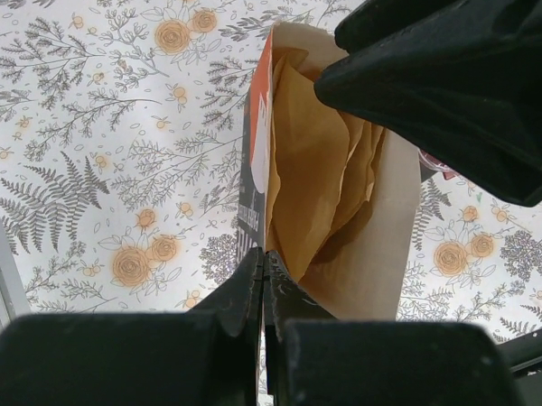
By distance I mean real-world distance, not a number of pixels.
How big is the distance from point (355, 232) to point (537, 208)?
36.3cm

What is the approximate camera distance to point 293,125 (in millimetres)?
163

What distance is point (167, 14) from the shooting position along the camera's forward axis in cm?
40.5

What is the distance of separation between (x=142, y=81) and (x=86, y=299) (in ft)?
0.83

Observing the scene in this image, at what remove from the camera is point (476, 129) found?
97mm

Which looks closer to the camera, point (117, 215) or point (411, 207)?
point (411, 207)

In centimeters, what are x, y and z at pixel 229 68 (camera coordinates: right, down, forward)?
(-4.7, -15.5, 40.6)

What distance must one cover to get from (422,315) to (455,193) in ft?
0.48

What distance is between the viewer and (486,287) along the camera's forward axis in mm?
409

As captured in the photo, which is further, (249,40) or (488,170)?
(249,40)

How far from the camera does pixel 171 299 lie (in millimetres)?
388

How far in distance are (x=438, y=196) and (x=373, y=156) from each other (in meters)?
0.29

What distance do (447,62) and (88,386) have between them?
9.6 centimetres

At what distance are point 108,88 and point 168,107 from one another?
0.07 metres

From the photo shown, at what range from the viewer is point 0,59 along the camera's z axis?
0.39 m

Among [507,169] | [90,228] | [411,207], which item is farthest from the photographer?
[90,228]

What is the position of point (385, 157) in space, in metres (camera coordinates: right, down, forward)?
(0.054, -0.021, 0.166)

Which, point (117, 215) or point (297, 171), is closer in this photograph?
point (297, 171)

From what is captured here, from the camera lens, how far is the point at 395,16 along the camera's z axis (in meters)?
0.12

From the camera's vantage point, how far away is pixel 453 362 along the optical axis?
3.1cm

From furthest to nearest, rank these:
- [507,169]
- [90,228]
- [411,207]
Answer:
[90,228]
[411,207]
[507,169]

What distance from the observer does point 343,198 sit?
0.571ft

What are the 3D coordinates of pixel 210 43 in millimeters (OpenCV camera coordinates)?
(-70, -183, 406)
